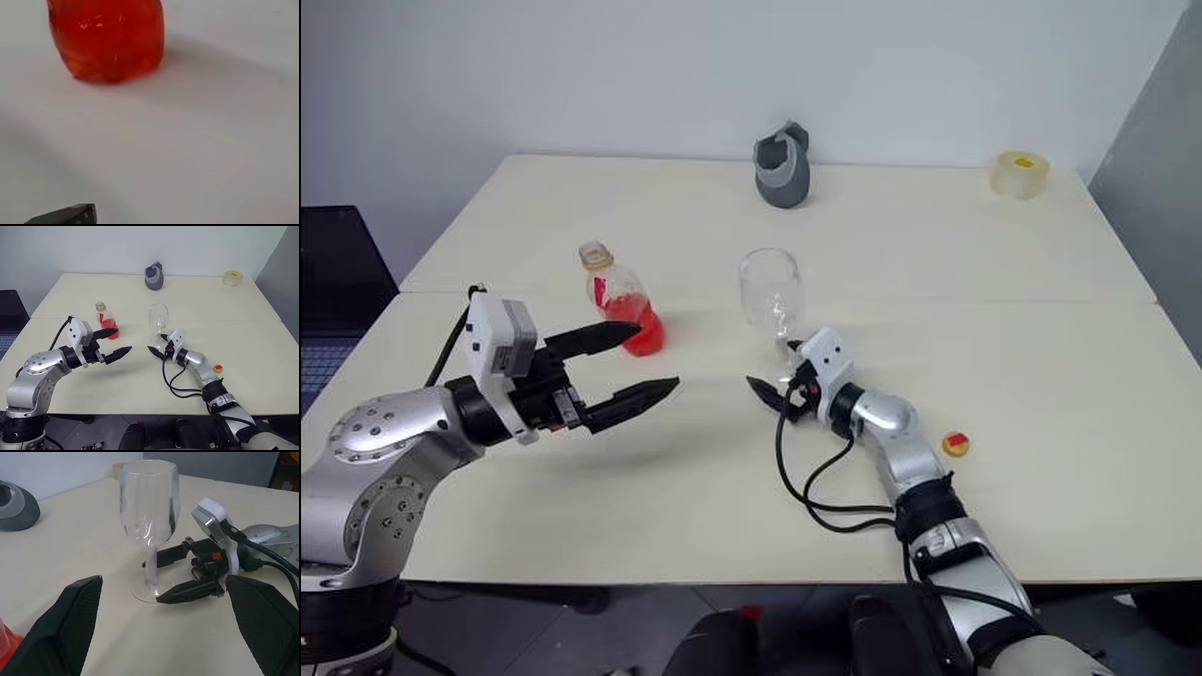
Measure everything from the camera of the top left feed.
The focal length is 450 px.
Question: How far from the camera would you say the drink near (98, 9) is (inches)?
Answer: 9.7 inches

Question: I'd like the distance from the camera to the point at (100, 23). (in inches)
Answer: 9.8 inches

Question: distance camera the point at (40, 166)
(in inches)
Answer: 8.1 inches

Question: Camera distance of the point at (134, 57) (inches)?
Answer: 10.3 inches

